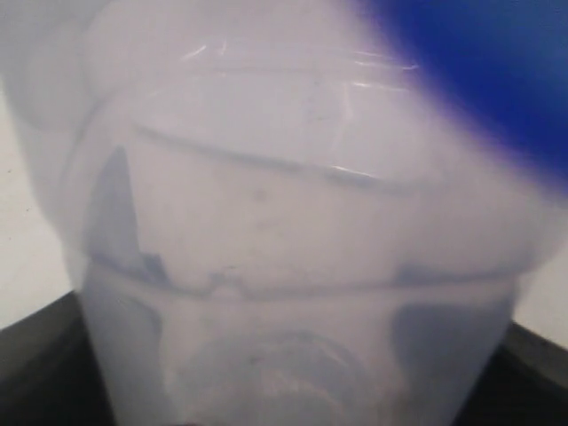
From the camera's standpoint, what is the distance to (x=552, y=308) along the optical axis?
196 millimetres

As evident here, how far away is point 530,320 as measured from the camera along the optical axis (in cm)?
19.1

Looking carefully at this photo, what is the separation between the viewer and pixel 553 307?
197 mm

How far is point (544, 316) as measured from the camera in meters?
0.193

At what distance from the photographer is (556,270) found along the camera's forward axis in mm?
216

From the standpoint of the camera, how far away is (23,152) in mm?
305

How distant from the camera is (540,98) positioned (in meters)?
0.300

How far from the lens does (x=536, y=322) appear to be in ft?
0.624
